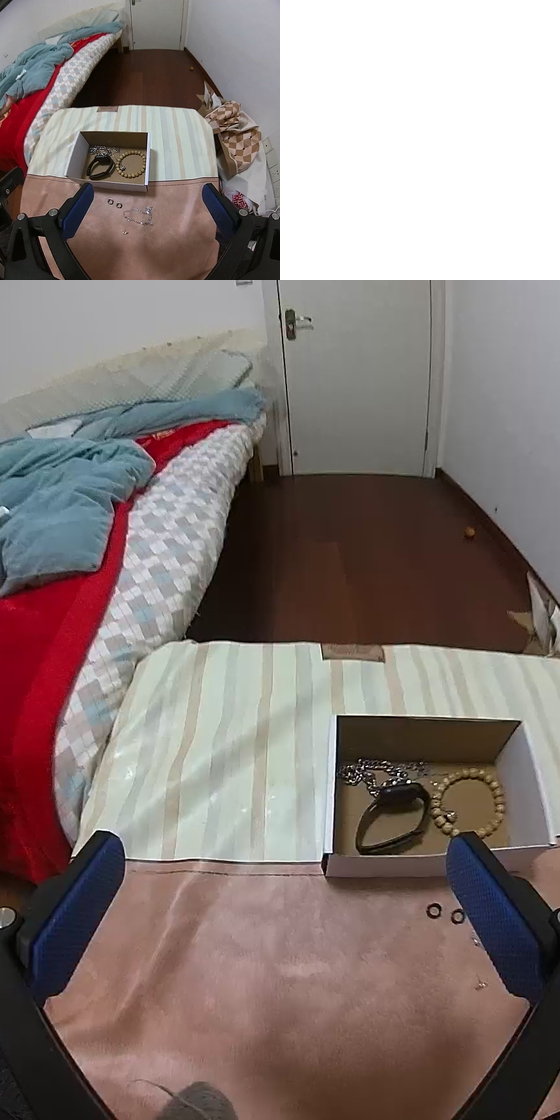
the tiny stud seen at (125, 233) depth value (cm): 23.8
relative depth point (203, 100) wrt the black wristband seen at (100, 166) (cm): 47.2
far object the pink cloth seen at (140, 247) vs the striped mat seen at (170, 140): striped mat
3D distance between the pink cloth seen at (140, 247) and the tiny stud seen at (125, 233) (cm): 4.9
the open white cardboard box seen at (77, 157) z distance from camera (cm): 29.8
camera distance difference point (211, 130) vs point (156, 199) (cm): 8.3
farther item, point (150, 57) vs point (39, 179): point (150, 57)
the black wristband seen at (100, 166) to the striped mat seen at (170, 140) dist (cm): 20.1
